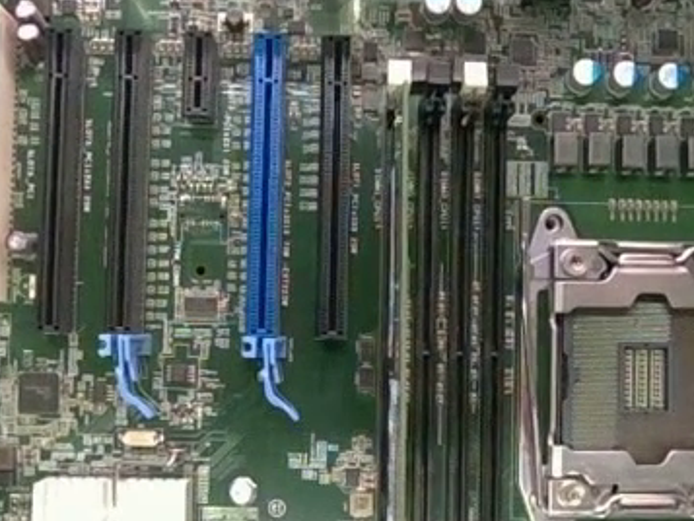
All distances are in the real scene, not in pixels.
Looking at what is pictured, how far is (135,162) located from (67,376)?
0.068 m

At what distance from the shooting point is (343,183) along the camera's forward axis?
0.235 metres

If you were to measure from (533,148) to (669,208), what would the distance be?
0.154 ft

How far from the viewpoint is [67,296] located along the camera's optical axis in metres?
0.232

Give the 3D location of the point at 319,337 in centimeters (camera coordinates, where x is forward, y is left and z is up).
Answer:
(23.0, 0.8, -2.3)

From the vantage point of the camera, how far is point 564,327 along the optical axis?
0.231 metres

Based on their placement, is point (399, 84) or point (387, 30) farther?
point (387, 30)

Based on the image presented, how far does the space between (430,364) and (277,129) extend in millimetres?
84

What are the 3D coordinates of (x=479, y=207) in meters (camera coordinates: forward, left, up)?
(0.236, -0.041, 0.016)

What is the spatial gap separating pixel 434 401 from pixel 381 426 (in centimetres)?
1.8

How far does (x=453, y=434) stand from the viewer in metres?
0.228

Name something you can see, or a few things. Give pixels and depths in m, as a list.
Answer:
- slot bank (446, 325): 0.232 m
- socket (646, 368): 0.230 m

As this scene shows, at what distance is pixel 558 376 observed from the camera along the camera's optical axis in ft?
0.752

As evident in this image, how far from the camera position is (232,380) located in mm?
232

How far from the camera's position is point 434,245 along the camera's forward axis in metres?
0.235

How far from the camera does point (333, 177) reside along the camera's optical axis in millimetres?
235
